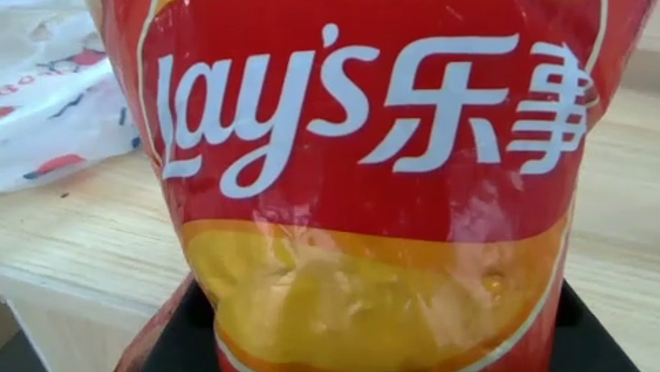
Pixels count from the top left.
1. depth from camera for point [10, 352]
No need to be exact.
About 112 centimeters.
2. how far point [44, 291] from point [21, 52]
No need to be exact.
About 27 centimeters.
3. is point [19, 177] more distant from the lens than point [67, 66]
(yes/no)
No.
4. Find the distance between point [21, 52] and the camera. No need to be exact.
About 39 centimeters.
